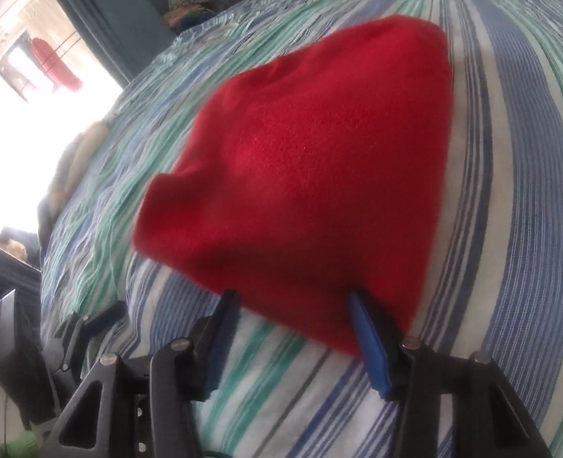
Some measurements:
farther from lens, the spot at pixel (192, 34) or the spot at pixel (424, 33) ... the spot at pixel (192, 34)
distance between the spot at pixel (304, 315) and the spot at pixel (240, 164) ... 8.6 centimeters
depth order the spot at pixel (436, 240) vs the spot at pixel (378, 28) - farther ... the spot at pixel (378, 28)
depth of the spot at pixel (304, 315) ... 10.7 centimeters
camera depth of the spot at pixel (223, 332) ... 8.6 centimeters
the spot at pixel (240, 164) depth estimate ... 13.5 centimeters
